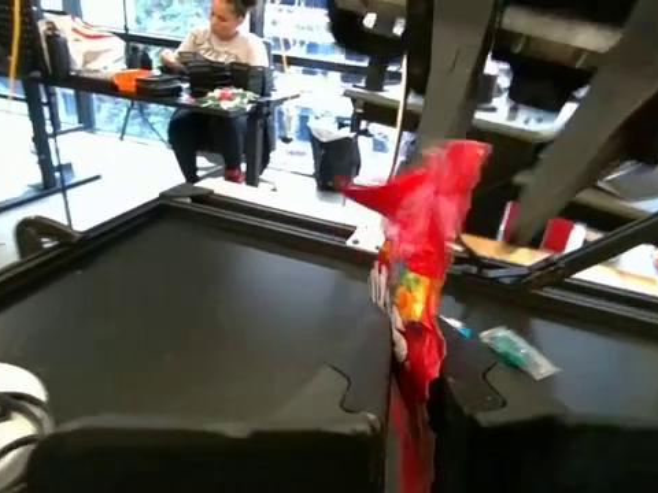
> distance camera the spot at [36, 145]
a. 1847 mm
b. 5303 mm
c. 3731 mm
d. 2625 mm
d. 2625 mm
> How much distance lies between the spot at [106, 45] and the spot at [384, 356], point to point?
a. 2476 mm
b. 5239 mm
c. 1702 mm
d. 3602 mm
a. 2476 mm
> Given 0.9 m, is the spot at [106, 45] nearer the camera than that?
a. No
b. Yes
a. No
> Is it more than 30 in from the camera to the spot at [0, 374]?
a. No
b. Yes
a. No
